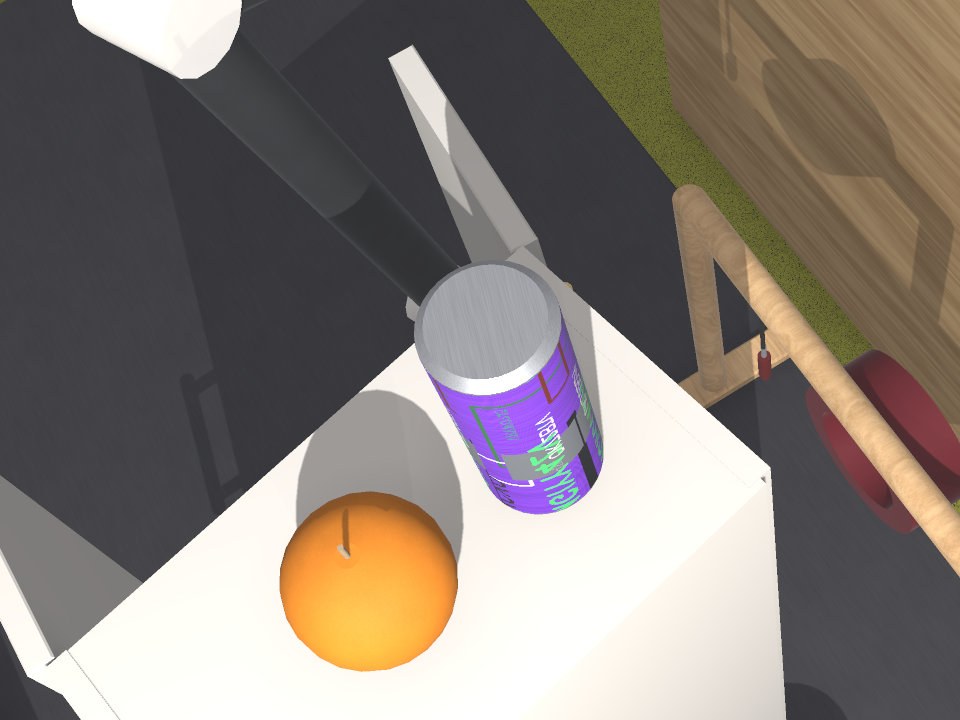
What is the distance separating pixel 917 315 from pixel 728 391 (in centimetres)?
84.1

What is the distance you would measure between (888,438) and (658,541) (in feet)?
1.15

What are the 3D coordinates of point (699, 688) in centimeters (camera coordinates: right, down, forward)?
(11.5, 17.2, 80.7)

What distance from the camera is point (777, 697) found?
0.98 metres

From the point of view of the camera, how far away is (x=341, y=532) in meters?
0.59

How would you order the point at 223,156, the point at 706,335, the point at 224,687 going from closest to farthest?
the point at 224,687 < the point at 706,335 < the point at 223,156

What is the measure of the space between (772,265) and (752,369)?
112.0 centimetres

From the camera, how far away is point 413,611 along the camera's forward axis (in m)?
0.59

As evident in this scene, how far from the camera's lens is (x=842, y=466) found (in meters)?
1.07

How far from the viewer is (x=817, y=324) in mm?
2342

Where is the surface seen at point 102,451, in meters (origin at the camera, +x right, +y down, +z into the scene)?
(-0.345, 0.084, 1.412)

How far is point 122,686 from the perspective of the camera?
655 millimetres

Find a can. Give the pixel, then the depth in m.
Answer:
[511, 384], 0.534 m

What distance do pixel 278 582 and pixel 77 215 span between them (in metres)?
0.95

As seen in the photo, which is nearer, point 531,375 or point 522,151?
point 531,375

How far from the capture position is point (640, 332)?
1.36m

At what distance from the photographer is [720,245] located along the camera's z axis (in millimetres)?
1016

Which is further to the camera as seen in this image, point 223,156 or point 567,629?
point 223,156
